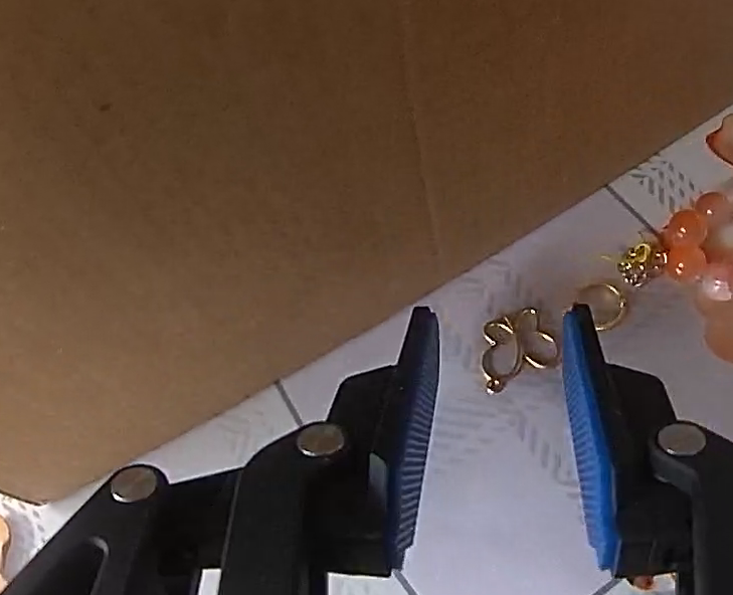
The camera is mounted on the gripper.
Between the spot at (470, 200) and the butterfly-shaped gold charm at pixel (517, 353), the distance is 39mm.
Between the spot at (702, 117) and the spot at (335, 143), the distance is 122mm.
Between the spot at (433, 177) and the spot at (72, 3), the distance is 73mm.
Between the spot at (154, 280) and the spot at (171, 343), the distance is 20mm.
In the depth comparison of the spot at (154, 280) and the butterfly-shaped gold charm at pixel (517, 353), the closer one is the spot at (154, 280).
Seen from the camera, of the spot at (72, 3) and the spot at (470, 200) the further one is the spot at (470, 200).
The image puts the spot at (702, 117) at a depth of 154mm.
